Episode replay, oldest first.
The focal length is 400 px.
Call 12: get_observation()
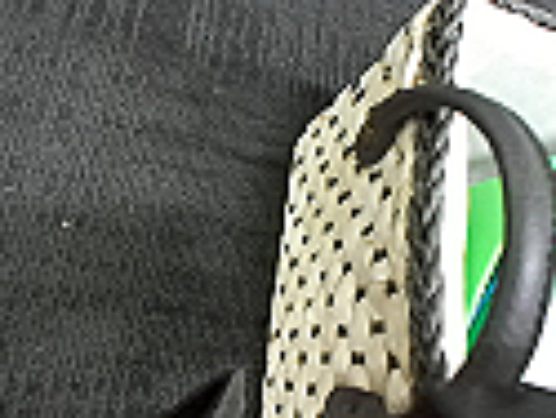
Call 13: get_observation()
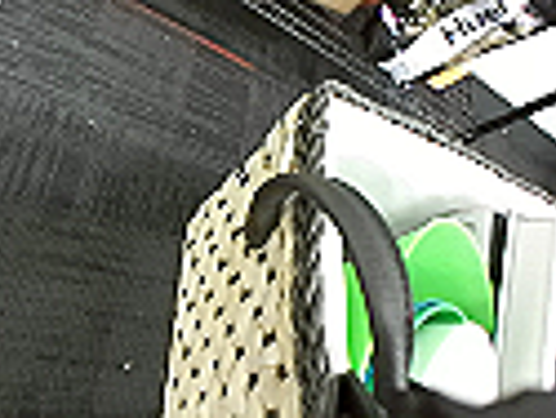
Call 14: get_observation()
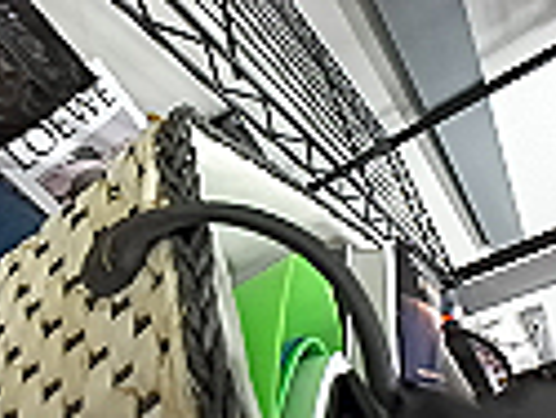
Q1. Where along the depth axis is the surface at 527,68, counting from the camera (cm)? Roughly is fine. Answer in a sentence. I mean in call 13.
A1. The camera is 123 cm from the surface at 527,68.

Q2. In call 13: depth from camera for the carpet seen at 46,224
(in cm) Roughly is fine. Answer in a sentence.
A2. That's 54 cm.

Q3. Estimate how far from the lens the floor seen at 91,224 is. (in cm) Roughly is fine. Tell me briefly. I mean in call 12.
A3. Maybe 26 cm.

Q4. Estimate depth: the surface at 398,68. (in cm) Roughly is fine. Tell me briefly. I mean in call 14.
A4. 78 cm or so.

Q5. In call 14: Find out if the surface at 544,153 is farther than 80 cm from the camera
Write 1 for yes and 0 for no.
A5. 1

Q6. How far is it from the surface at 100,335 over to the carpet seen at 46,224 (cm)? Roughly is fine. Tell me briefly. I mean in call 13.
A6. Roughly 17 cm.

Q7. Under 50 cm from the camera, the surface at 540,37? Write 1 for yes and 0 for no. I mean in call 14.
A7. 0

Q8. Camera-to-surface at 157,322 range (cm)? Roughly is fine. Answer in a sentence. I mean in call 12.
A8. The camera is 26 cm from the surface at 157,322.

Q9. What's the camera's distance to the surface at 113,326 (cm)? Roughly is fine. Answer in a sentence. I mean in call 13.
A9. That's 55 cm.

